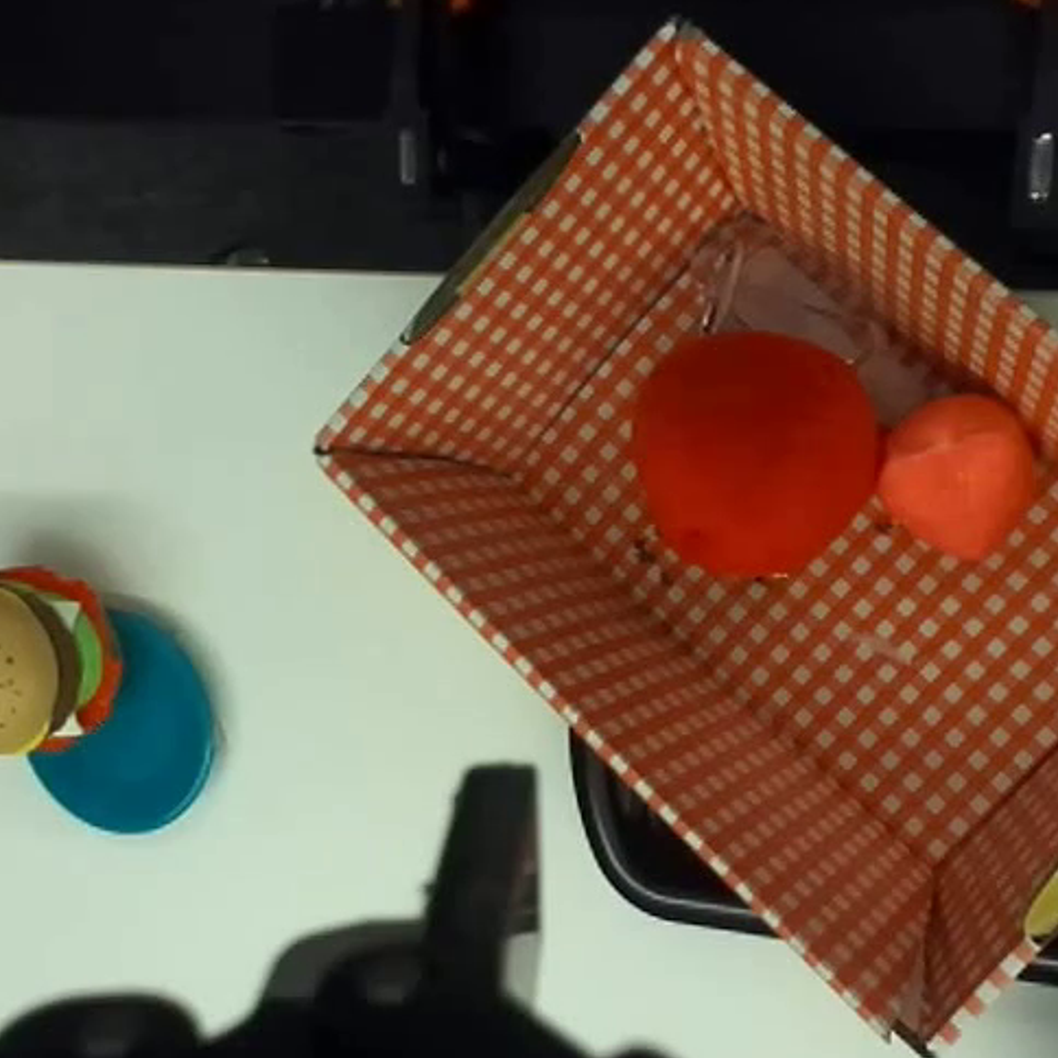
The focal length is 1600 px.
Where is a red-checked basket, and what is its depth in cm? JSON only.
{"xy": [875, 718], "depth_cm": 56.1}
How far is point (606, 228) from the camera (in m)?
0.54
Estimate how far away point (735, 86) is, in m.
0.49
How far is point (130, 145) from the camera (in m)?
1.55
